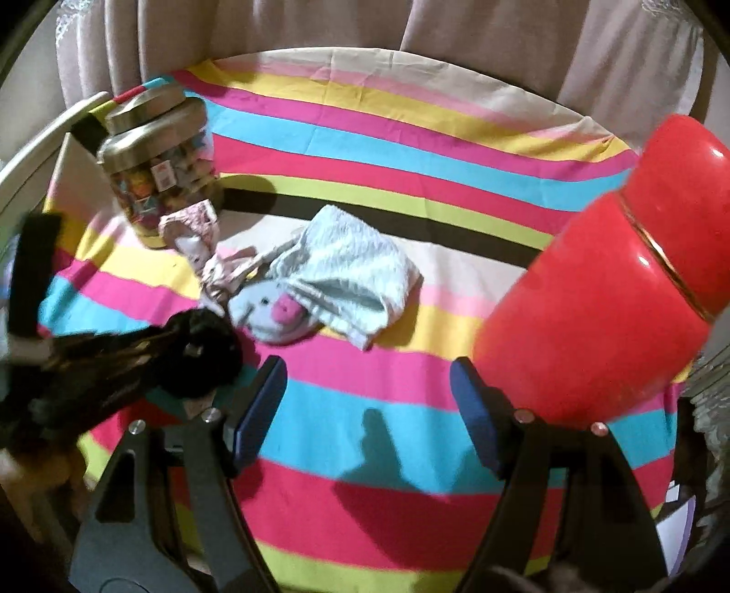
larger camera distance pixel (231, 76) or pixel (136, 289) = pixel (231, 76)
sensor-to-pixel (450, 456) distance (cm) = 16.6
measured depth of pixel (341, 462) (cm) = 16.1
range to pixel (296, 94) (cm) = 39.6
